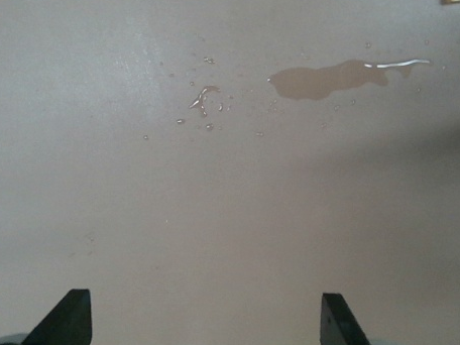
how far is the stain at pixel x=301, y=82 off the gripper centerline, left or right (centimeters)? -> 10.8cm right.
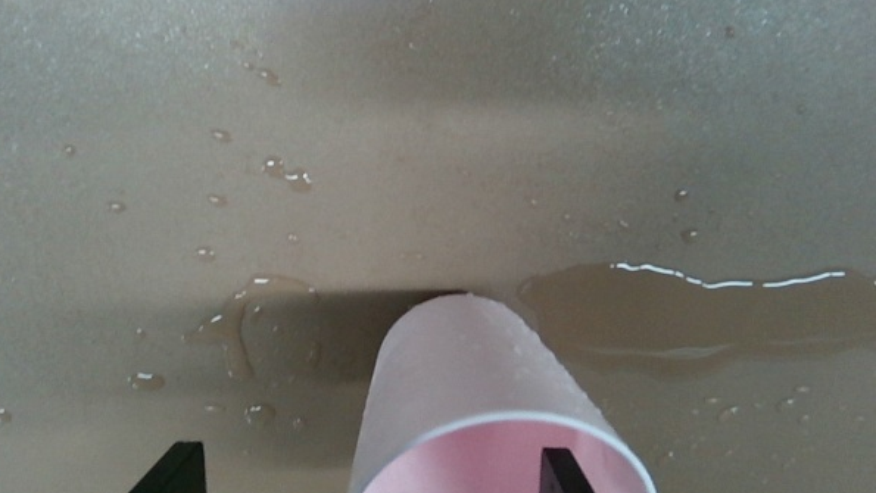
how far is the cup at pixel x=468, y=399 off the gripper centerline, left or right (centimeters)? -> 2.4cm right.
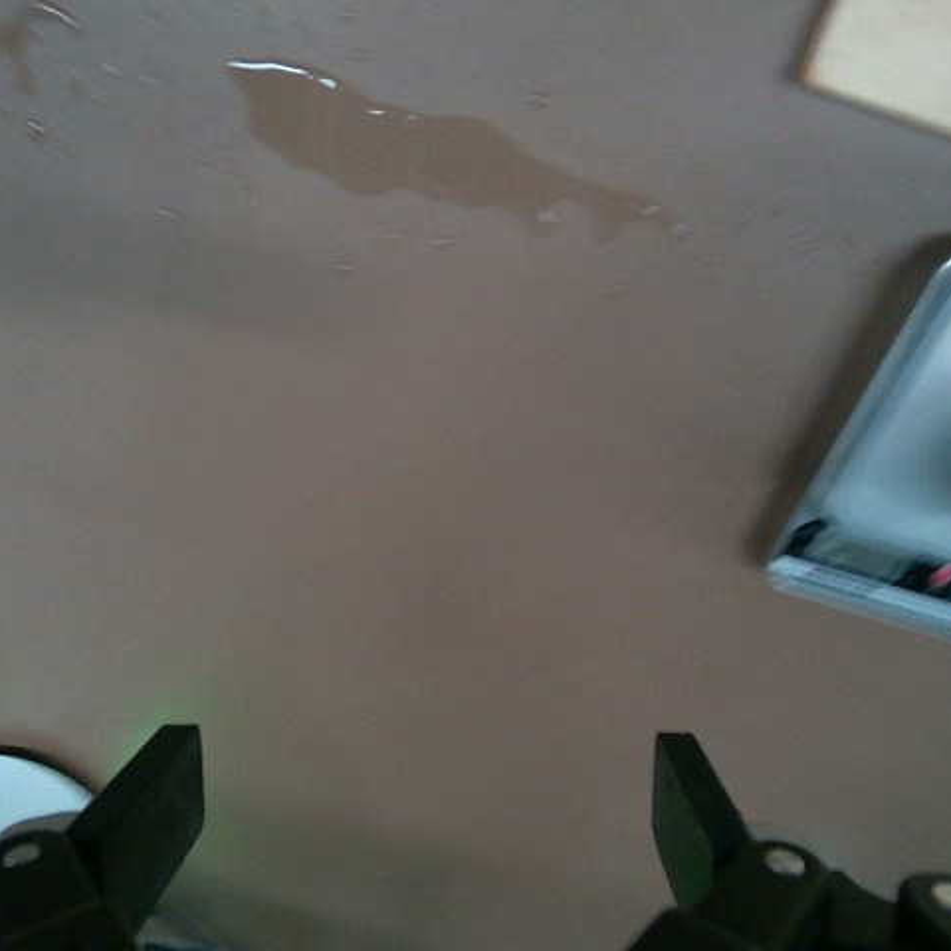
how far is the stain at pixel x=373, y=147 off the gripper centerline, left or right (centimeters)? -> 4.0cm left.
